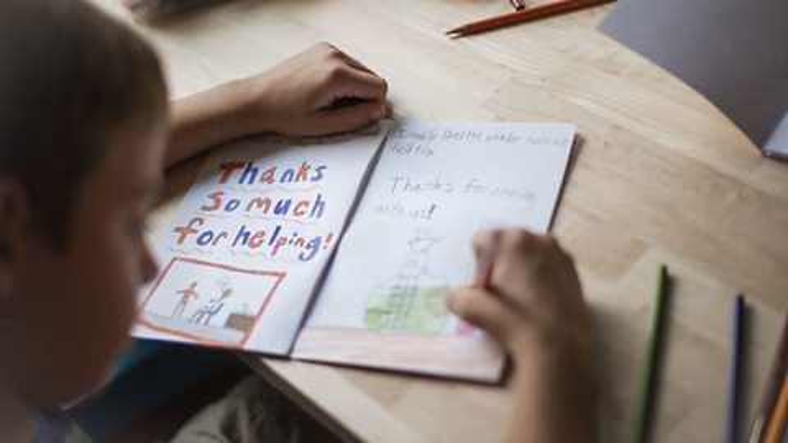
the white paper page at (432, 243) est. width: 13.6 centimetres
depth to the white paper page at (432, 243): 83.9 centimetres
